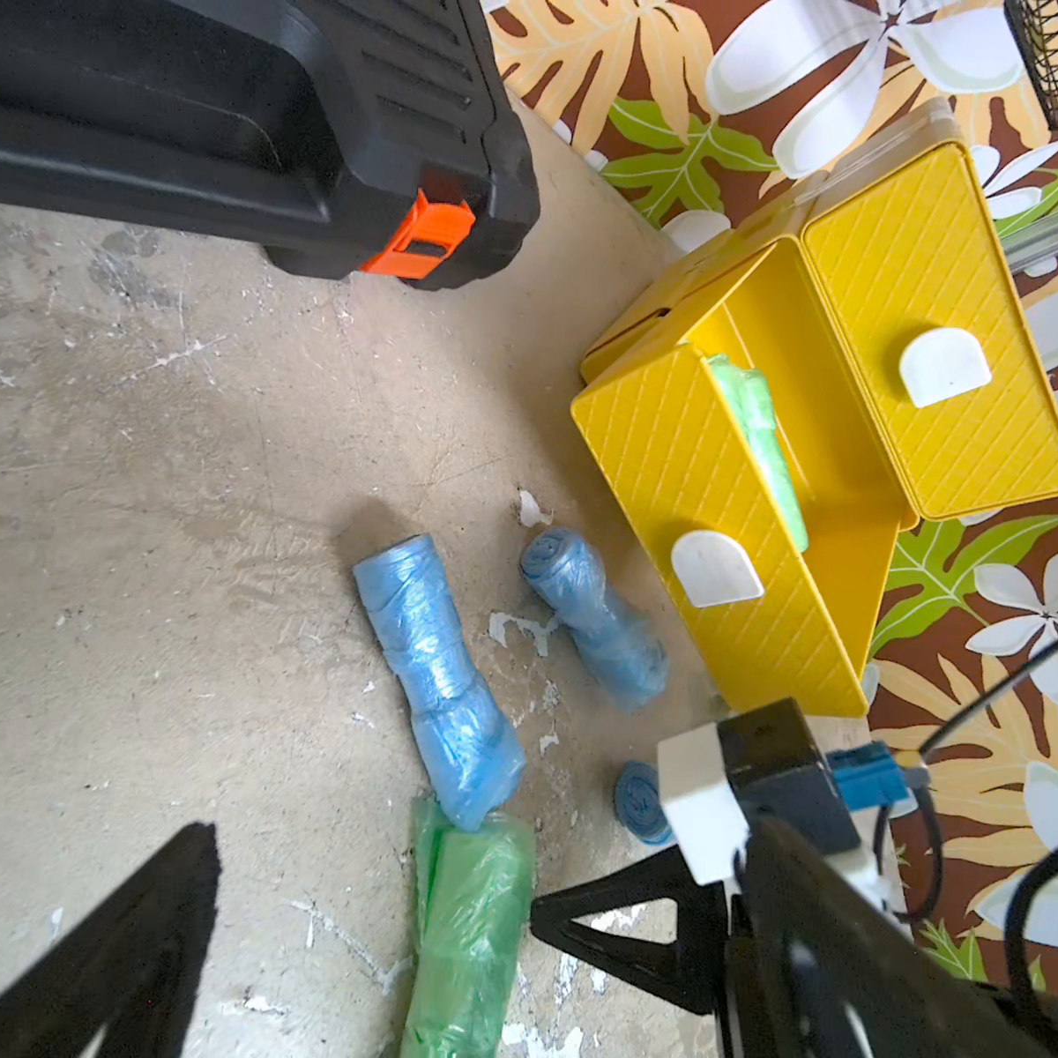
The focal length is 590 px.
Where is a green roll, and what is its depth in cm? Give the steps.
Position in the image: (474, 868)
Edge pixels: (415, 927), (521, 934)
Span in the image = sqrt((521 - 415)**2 + (934 - 927)**2) = 106 px
Actual span ~ 4.1 cm
Depth = focal length * actual span / span in the image = 590 * 4.1 / 106 = 22.8 cm
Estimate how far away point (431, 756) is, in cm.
23.7
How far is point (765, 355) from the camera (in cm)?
38.1
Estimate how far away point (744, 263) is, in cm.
32.4
